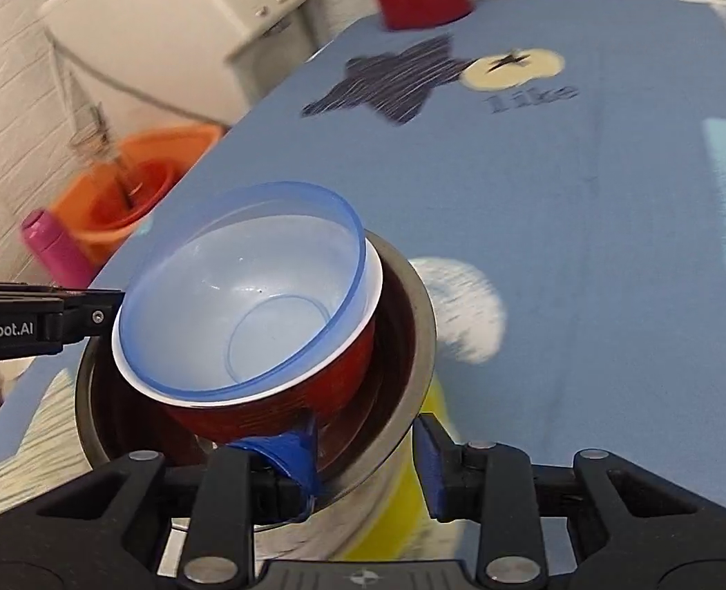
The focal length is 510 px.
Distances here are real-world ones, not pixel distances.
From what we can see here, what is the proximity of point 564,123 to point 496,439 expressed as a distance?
28.2cm

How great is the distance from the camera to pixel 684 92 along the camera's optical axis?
37.4cm

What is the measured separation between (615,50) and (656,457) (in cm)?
44.8

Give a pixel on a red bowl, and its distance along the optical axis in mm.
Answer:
(288, 397), 136 mm

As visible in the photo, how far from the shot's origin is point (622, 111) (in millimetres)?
377

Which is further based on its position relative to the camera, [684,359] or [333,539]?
[684,359]

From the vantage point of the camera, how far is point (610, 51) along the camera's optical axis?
18.06 inches

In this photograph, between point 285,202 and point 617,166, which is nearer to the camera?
point 285,202

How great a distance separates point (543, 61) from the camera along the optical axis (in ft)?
1.571

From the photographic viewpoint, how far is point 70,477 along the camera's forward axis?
0.299 m

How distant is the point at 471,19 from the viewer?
63.1cm

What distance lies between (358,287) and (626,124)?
334mm

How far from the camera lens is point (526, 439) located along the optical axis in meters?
0.228

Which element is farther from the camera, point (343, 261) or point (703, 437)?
point (703, 437)

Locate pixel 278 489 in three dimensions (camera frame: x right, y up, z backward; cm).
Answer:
(-1.6, -3.8, -9.5)

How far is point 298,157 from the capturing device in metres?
0.479

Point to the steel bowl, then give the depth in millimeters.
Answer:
(409,342), 156 millimeters

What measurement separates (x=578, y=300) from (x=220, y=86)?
0.672 m

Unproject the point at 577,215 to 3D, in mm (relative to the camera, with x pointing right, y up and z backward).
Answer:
(140, 52, -314)
